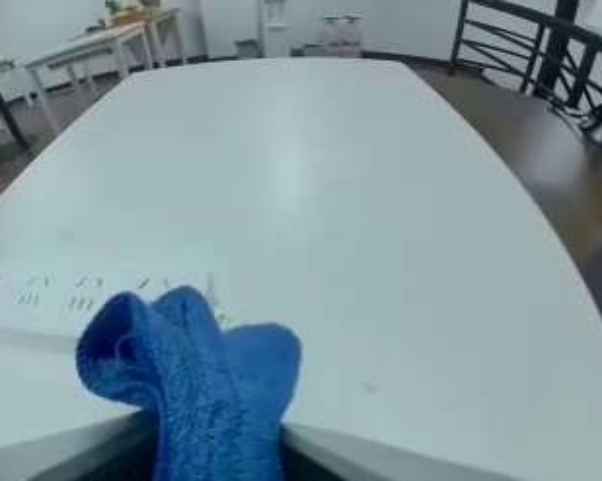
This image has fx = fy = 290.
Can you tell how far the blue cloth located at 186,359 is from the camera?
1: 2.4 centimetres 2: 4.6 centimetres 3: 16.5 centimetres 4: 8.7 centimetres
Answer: 4
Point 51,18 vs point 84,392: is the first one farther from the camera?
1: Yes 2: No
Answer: 1
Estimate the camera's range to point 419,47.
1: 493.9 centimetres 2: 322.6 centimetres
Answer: 2
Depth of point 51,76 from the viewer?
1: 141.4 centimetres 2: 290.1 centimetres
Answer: 2
